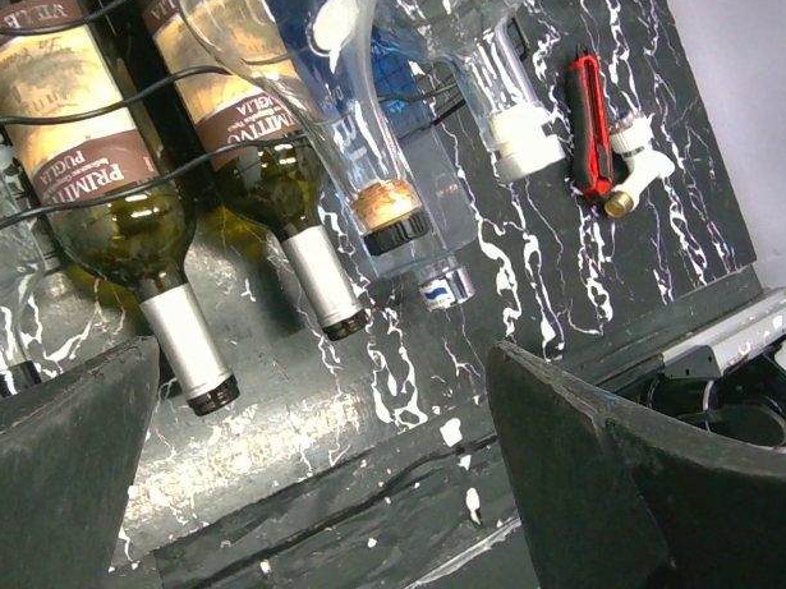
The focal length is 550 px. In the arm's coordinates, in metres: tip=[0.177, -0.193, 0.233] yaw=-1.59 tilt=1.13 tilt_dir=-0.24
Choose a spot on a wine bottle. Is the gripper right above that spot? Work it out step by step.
Wine bottle: pixel (50, 74)
Spot straight below the gripper: (195, 376)
Error right in the picture ~ -0.083 m
Error up in the picture ~ 0.139 m
Picture right, in the arm's axes = (cos(yaw), sin(yaw)) = (cos(-1.59), sin(-1.59)) = (-0.019, -1.000)
Picture up, in the arm's axes = (-sin(yaw), cos(yaw)) = (1.000, -0.019)
Move = error right * picture right + error up * picture up = -0.083 * (-0.019, -1.000) + 0.139 * (1.000, -0.019) = (0.141, 0.080) m
Target = tip + move = (0.177, -0.193) + (0.141, 0.080) = (0.318, -0.113) m
Length of the move = sqrt(0.141**2 + 0.080**2) = 0.162 m
Lined up (within 0.02 m)? 0.162 >= 0.02, so no
